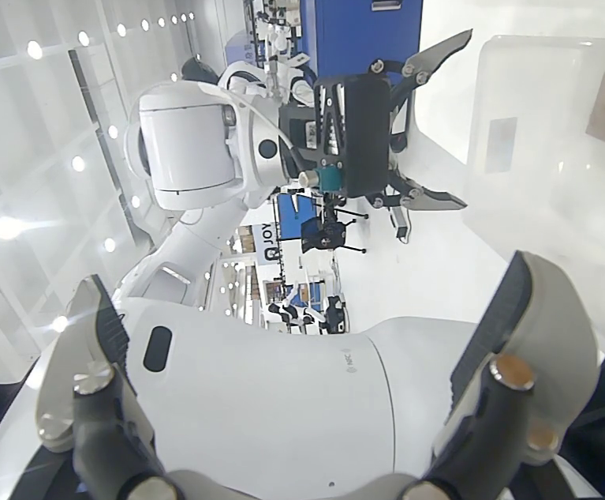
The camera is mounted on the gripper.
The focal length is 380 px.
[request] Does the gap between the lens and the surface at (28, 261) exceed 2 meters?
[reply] yes
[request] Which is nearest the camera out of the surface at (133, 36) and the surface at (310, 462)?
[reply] the surface at (310, 462)
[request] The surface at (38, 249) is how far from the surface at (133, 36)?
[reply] 4.48 meters
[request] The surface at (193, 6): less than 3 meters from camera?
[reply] no
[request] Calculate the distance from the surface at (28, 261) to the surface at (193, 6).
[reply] 6.01 meters
